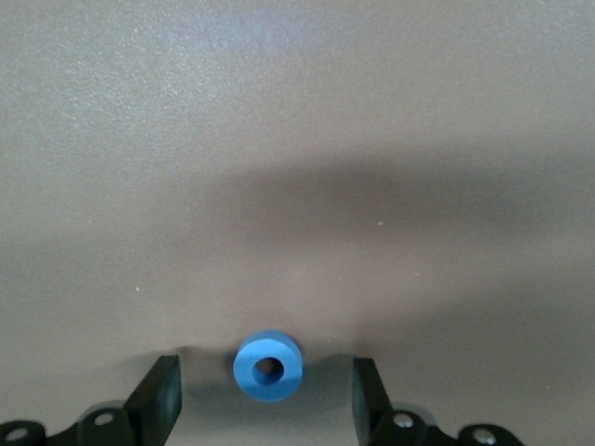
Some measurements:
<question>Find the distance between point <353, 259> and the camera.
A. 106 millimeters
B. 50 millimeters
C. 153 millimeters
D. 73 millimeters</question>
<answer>C</answer>
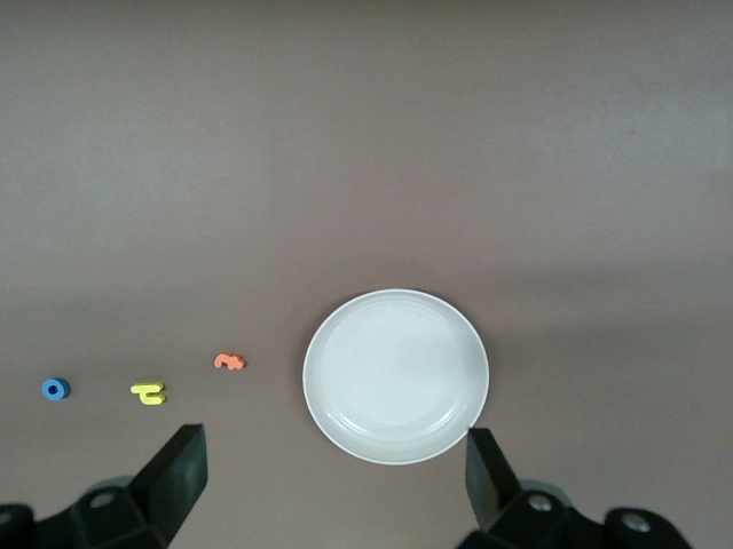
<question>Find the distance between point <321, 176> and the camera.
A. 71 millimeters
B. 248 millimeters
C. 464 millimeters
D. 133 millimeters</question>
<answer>C</answer>
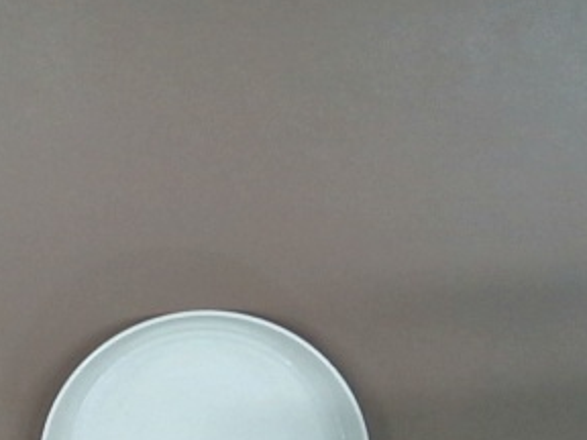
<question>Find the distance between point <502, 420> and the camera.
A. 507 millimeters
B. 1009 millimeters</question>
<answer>A</answer>
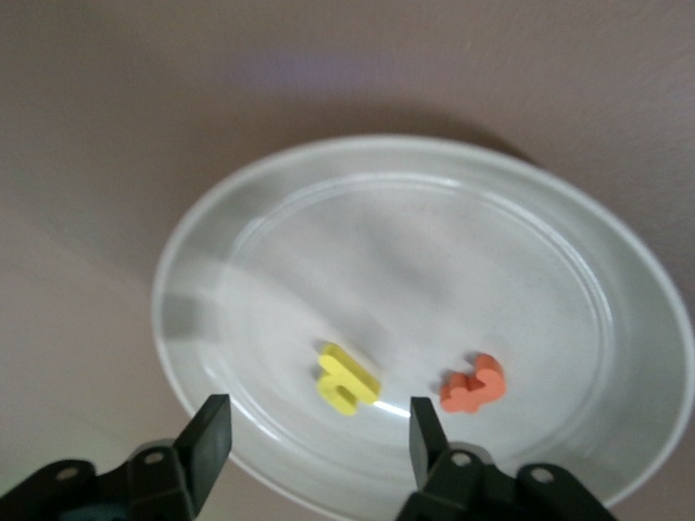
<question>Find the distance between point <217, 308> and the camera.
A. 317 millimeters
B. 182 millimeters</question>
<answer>B</answer>
